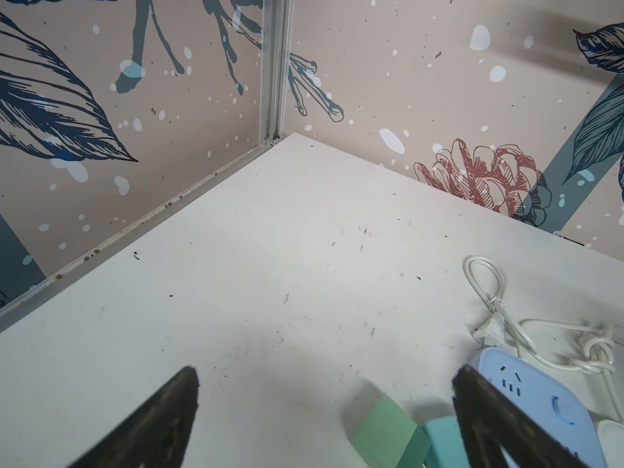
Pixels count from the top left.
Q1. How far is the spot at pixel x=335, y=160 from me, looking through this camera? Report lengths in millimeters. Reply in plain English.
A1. Its depth is about 537 mm.

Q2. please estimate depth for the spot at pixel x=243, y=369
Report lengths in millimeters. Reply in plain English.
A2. Somewhere near 236 mm.

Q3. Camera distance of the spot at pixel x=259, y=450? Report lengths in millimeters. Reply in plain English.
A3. Approximately 199 mm.

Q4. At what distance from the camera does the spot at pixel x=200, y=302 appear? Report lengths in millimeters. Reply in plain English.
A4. Estimated at 274 mm.

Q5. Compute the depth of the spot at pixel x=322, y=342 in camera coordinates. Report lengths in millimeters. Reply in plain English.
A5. 264 mm or so.

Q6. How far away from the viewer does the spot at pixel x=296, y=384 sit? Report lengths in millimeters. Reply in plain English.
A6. Around 234 mm.

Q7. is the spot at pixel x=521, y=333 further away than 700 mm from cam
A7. No.

